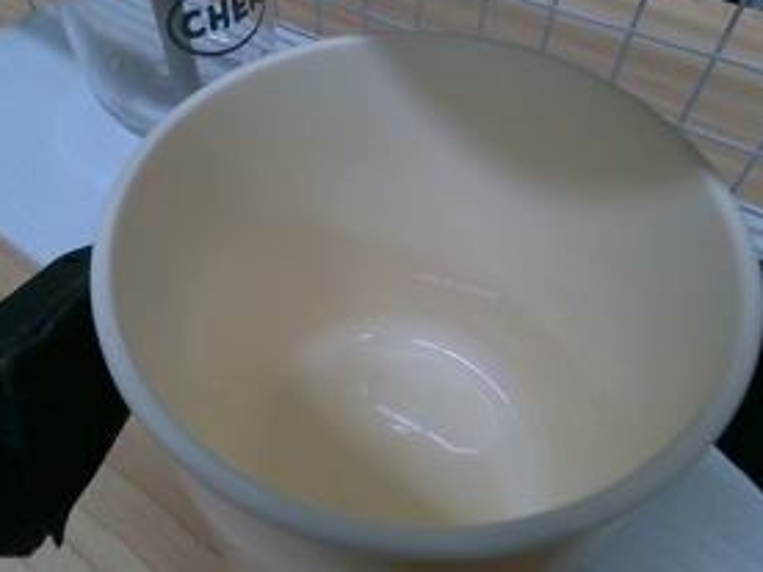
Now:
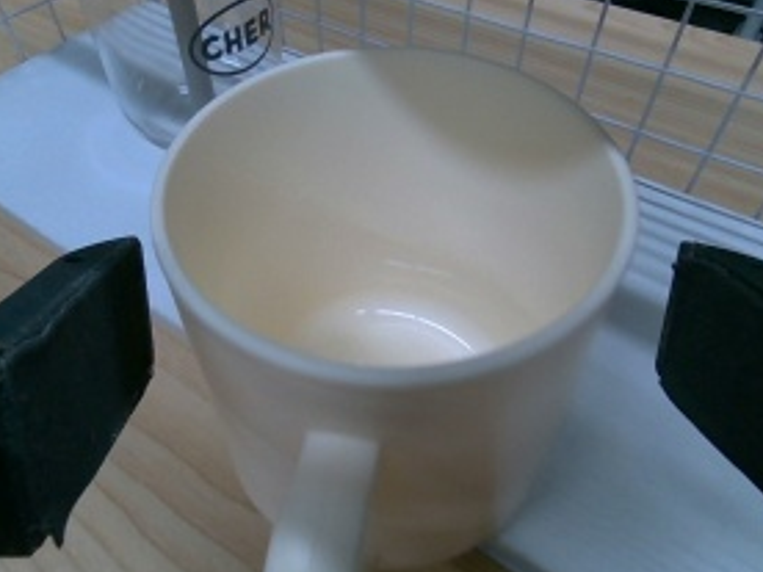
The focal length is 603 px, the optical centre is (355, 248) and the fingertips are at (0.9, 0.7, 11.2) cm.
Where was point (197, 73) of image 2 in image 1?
[178, 52]
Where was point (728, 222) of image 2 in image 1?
out of view
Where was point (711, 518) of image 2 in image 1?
out of view
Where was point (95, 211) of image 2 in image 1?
[61, 209]
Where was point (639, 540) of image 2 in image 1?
out of view
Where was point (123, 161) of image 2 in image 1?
[93, 150]
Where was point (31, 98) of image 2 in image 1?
out of view
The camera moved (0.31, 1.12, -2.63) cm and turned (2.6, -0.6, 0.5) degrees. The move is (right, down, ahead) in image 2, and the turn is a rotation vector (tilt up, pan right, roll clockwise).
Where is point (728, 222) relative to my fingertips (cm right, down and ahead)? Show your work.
Same point in image 1: out of view, so can't triangulate
Estimated depth ≈ 21.6 cm
Right of the camera = (x - centre x) · depth / focal length = (728 - 355) · 21.6 / 603 = 13.4 cm
Down from the camera = (y - centre y) · depth / focal length = (222 - 248) · 21.6 / 603 = -0.9 cm
Offset = (right, down, depth) - fingertips = (13.4, -0.9, 21.6) - (0.9, 0.7, 11.2) = (12.5, -1.6, 10.4) cm
Would the fingertips close on that exact spot? no
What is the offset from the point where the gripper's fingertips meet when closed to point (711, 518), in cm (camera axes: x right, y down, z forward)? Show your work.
Same point in image 1: out of view, so can't triangulate
Estimated depth ≈ 15.0 cm
Right of the camera ≈ 9.0 cm
Down from the camera ≈ 6.8 cm
Offset = (right, down, depth) - fingertips = (9.0, 6.8, 15.0) - (0.9, 0.7, 11.2) = (8.1, 6.1, 3.8) cm
Would the fingertips close on that exact spot? no
